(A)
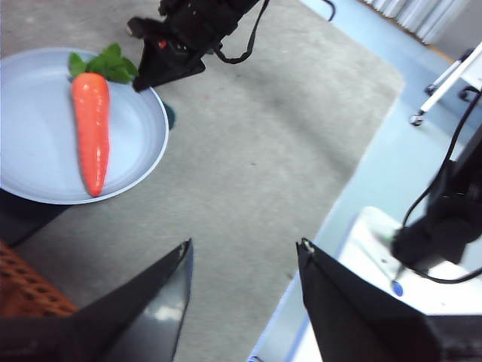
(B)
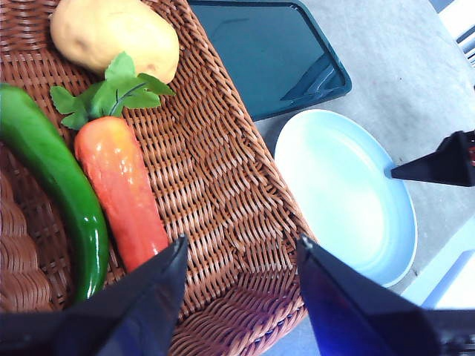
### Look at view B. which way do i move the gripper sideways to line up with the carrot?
left

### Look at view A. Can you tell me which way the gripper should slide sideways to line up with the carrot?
left

